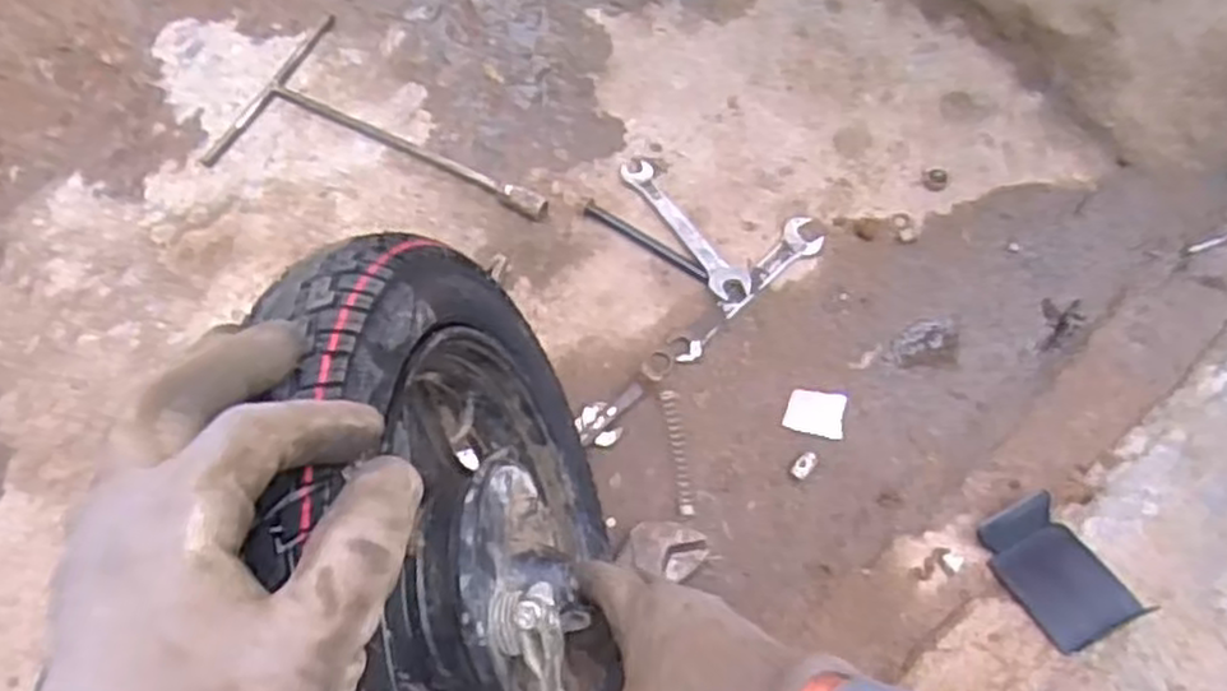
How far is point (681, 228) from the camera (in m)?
0.745
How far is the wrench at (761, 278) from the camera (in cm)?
73.5
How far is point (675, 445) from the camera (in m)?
0.687
